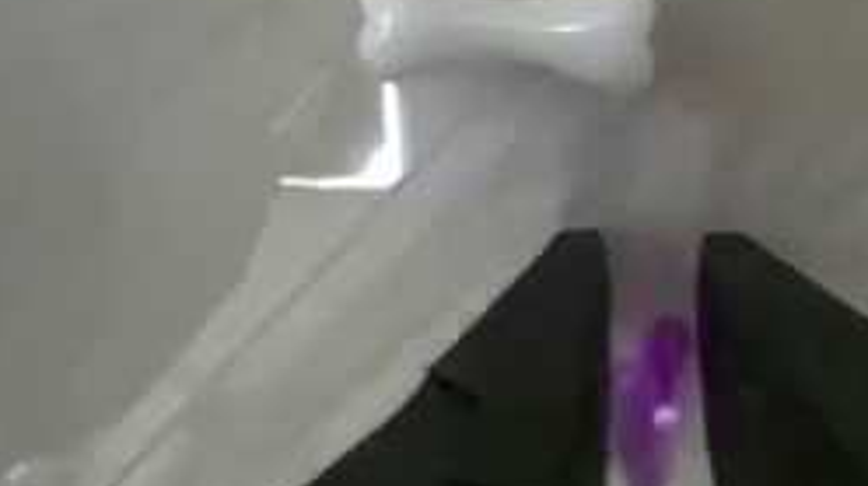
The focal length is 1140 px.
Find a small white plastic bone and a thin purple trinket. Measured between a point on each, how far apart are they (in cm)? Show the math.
Small white plastic bone: at (579, 33), depth ~ 9.5 cm
Thin purple trinket: at (649, 375), depth ~ 11.3 cm
Difference in the image plane ~ 3.4 cm
Depth difference = 11.3 - 9.5 = 1.8 cm
Total distance = sqrt(difference in the image plane**2 + depth difference**2) = sqrt(3.4**2 + 1.8**2) = 3.8 cm
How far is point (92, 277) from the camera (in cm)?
11.6
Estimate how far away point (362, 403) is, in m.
0.119
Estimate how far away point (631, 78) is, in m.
0.097
